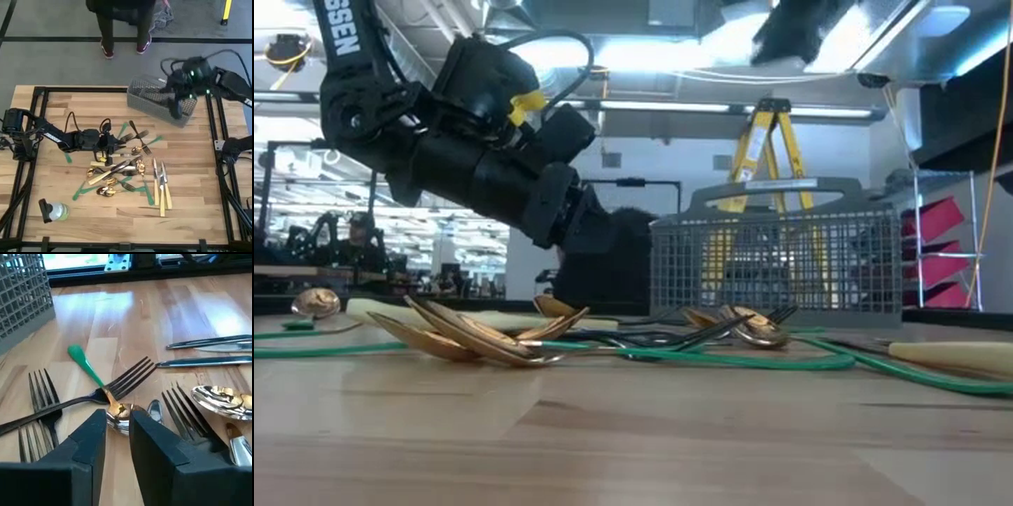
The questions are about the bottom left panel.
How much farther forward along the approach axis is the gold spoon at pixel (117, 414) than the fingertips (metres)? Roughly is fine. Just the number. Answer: 0.07
